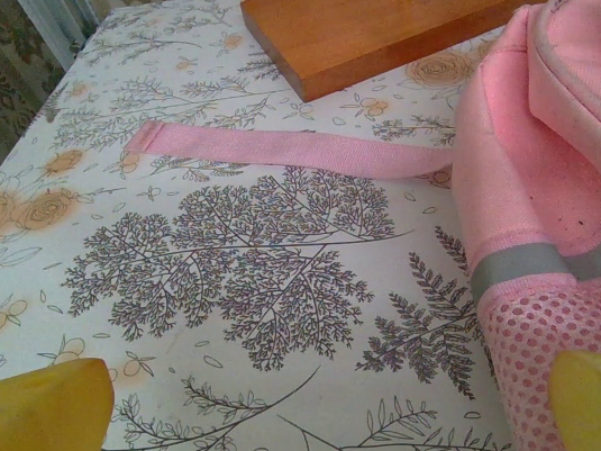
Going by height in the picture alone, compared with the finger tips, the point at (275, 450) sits lower.
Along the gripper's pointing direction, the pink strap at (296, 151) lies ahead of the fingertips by 159 millimetres.
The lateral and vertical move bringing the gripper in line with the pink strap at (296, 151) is 16 millimetres to the left and 0 millimetres up.
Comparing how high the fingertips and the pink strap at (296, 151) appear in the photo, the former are lower.
